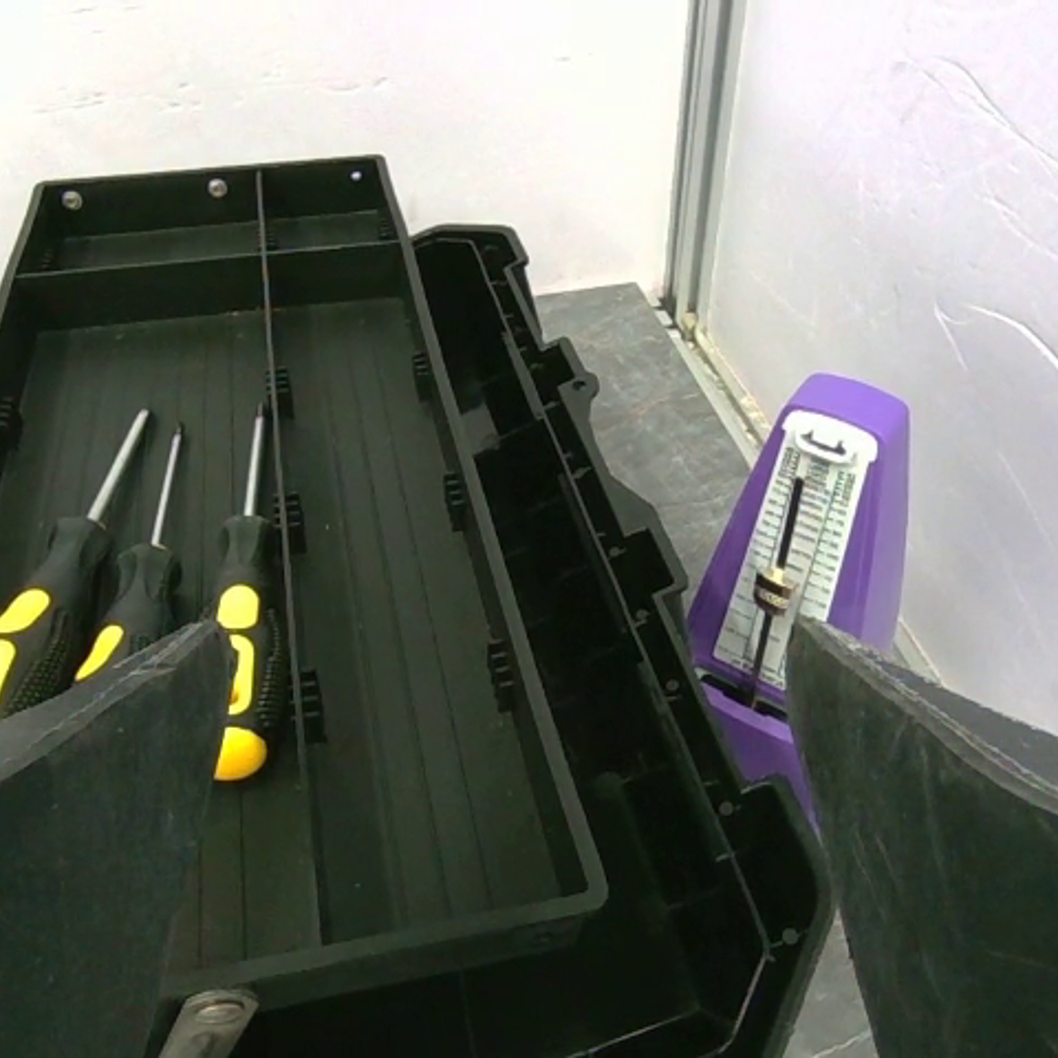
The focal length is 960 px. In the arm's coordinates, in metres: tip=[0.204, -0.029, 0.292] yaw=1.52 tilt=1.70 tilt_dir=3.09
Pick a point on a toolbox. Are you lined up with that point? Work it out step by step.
Toolbox: at (494, 854)
Where the gripper would land if it went straight down: (525, 906)
Error right in the image ~ -0.008 m
Error up in the image ~ 0.013 m
Image right, in the arm's axes = (cos(yaw), sin(yaw)) = (cos(1.52), sin(1.52)) = (0.051, 0.999)
Image up, in the arm's axes = (-sin(yaw), cos(yaw)) = (-0.999, 0.051)
Move = error right * image right + error up * image up = -0.008 * (0.051, 0.999) + 0.013 * (-0.999, 0.051) = (-0.013, -0.007) m
Target = tip + move = (0.204, -0.029) + (-0.013, -0.007) = (0.191, -0.036) m
Distance to move = sqrt((-0.013)**2 + (-0.007)**2) = 0.015 m
Lined up (within 0.02 m)? 0.015 < 0.02, so yes
